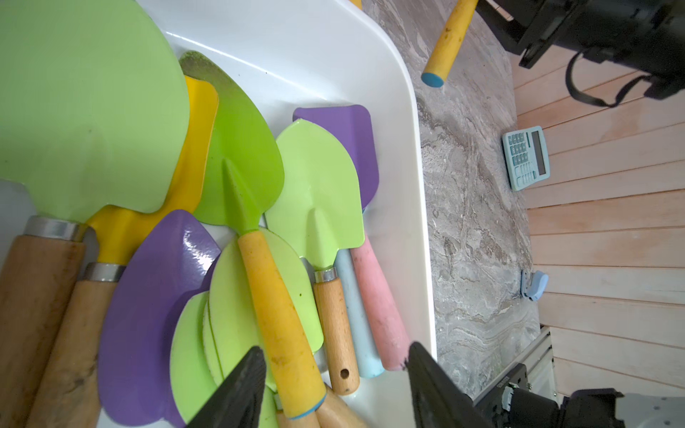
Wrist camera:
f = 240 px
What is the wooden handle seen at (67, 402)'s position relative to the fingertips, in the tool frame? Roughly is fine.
Left: 107 mm, down: 16 mm and back: 8 mm.
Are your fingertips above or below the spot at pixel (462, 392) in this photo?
Above.
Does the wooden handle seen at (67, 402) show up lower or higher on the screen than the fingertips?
Lower.
